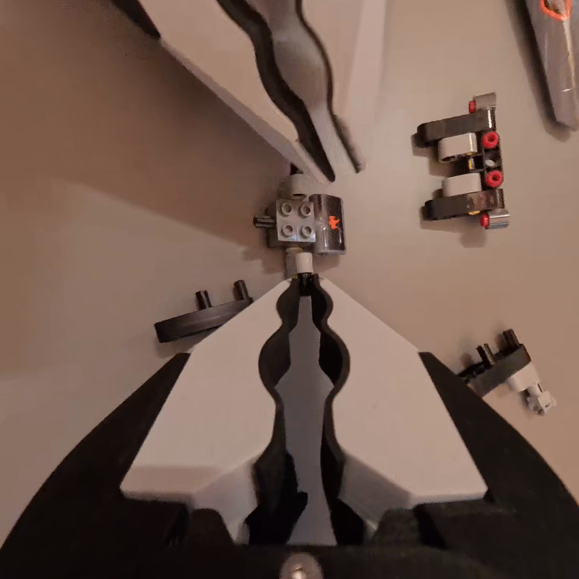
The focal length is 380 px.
[request] Need depth of point (277, 360) from the camera. Reply in plain English.
[reply] From the lens, point (277, 360) is about 0.101 metres away.
[request] Calculate the distance from point (92, 22) to point (534, 91). Reply in plain English.
[reply] A string stretched from point (92, 22) to point (534, 91) would measure 0.197 metres.
[request] In terms of depth, which comes first from the camera: point (282, 300) or point (534, 91)? Reply in plain English.
[reply] Comparing point (282, 300) and point (534, 91), the smaller distance from the camera belongs to point (282, 300).
[request] What is the depth value of point (73, 118)? Reply in plain English.
[reply] Point (73, 118) appears at a camera distance of 0.170 metres.
[request] Camera-to-point (546, 426) range? Reply in plain English.
[reply] Point (546, 426) is at a depth of 0.160 metres.
[request] What's the depth to point (92, 22)? Reply in plain English.
[reply] The range from the camera to point (92, 22) is 0.174 metres.
[request] How far is point (47, 215) from where the picture was taken? Reply in plain English.
[reply] The distance between the camera and point (47, 215) comes out to 0.166 metres.
